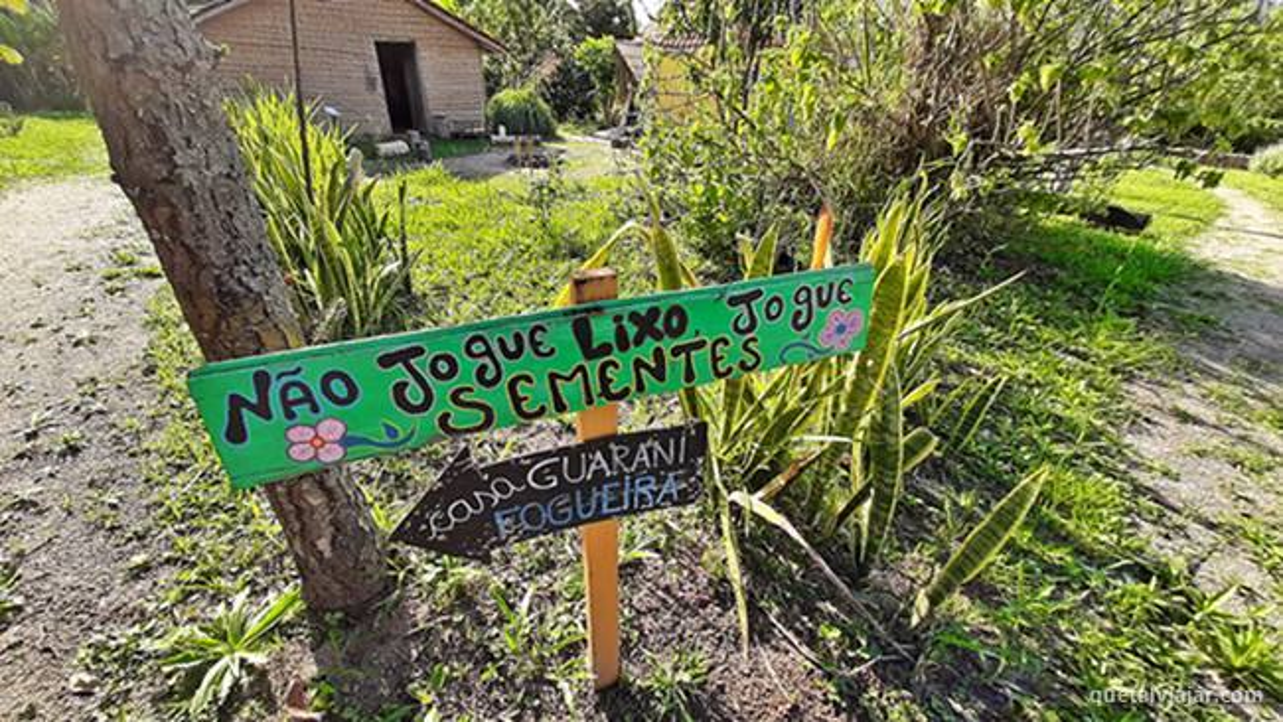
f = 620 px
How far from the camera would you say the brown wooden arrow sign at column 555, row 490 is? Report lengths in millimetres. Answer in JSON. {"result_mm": 850}
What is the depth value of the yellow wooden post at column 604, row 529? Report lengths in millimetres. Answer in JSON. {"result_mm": 960}
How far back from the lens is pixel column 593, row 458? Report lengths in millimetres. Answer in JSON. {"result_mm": 851}
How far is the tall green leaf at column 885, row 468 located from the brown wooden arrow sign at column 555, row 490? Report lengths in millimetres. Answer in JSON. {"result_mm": 592}
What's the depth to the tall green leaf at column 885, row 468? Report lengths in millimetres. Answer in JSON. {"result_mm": 1085}
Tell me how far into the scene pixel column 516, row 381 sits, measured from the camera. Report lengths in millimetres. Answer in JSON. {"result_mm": 752}
